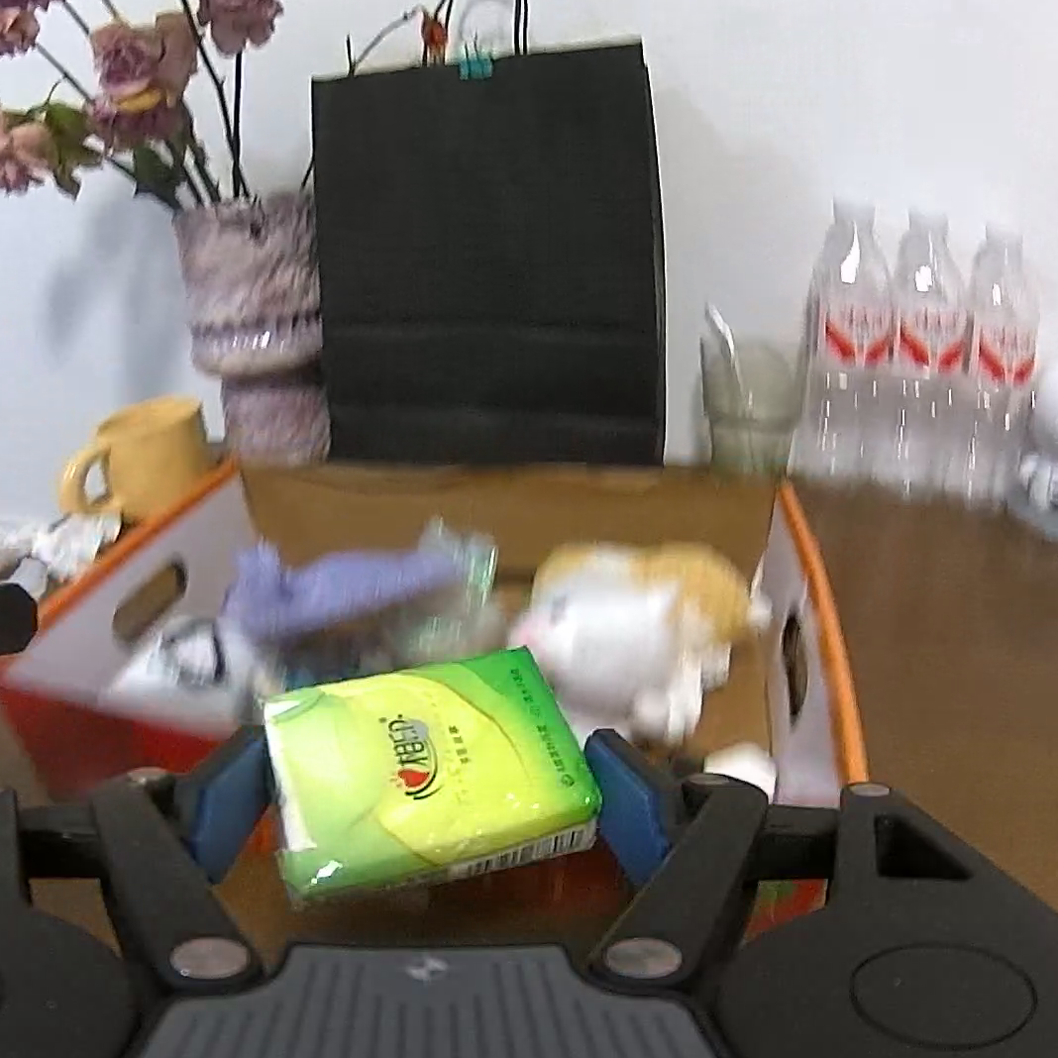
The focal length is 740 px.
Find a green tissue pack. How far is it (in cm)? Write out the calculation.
Position in the image: (441, 772)
Edge pixels: (281, 801), (579, 747)
Apparent size = √((579 - 281)² + (801 - 747)²) = 303 px
Physical size ≈ 5.5 cm
Distance = focal length · physical size / apparent size = 740 · 5.5 / 303 = 13.4 cm
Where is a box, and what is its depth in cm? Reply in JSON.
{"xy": [788, 700], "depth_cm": 28.5}
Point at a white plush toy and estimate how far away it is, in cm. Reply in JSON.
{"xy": [628, 633], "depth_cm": 25.6}
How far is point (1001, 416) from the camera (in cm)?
43.2
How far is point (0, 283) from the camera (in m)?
0.810
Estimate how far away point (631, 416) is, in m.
0.489
